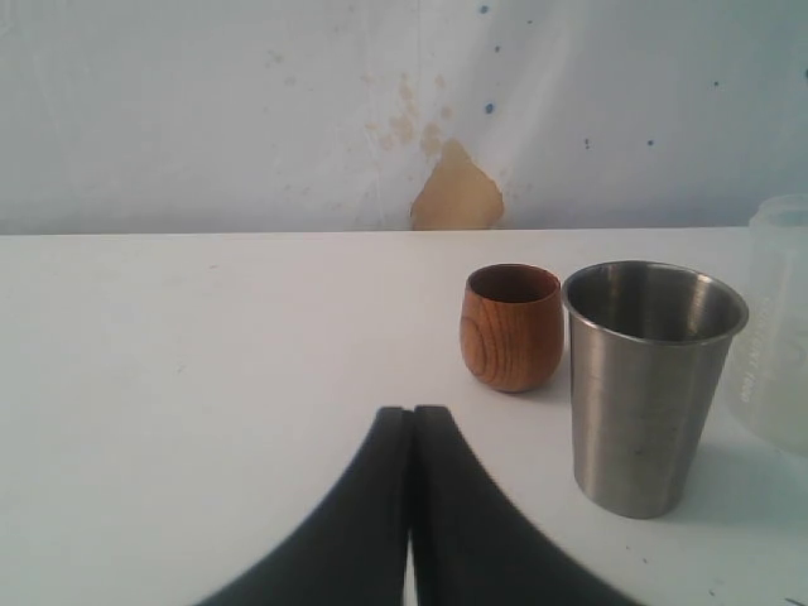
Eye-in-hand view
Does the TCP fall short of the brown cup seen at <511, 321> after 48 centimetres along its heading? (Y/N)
N
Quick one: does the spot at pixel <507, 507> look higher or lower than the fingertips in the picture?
Lower
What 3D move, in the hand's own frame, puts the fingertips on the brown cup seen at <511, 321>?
Right by 7.0 centimetres; down by 9.8 centimetres; forward by 26.7 centimetres
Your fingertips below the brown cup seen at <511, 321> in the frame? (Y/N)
Y
